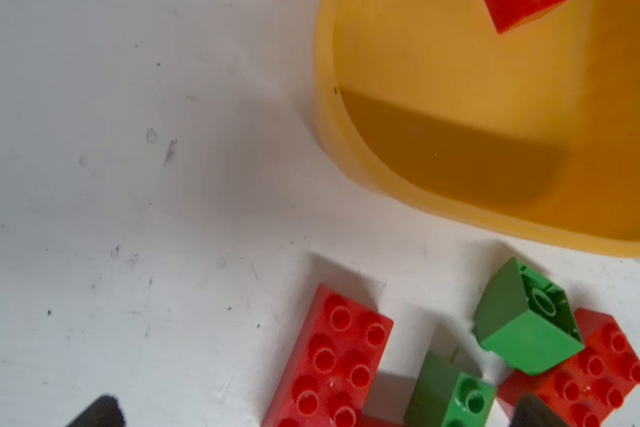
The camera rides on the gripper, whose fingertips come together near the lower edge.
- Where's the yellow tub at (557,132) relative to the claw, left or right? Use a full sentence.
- Horizontally, the yellow tub at (557,132) is offset from the gripper to the right.
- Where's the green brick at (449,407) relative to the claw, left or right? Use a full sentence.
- Horizontally, the green brick at (449,407) is offset from the gripper to the right.
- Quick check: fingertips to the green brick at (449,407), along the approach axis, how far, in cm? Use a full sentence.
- Measured along the approach axis, the fingertips are short of the green brick at (449,407) by 4.5 centimetres.
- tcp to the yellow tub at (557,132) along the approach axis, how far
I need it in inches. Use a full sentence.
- The fingertips would draw even with the yellow tub at (557,132) after a forward move of 5.4 inches.
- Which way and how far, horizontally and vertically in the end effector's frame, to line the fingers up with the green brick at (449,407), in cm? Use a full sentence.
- The alignment correction needed for the green brick at (449,407) in gripper coordinates is 5.6 centimetres right and 6.0 centimetres down.
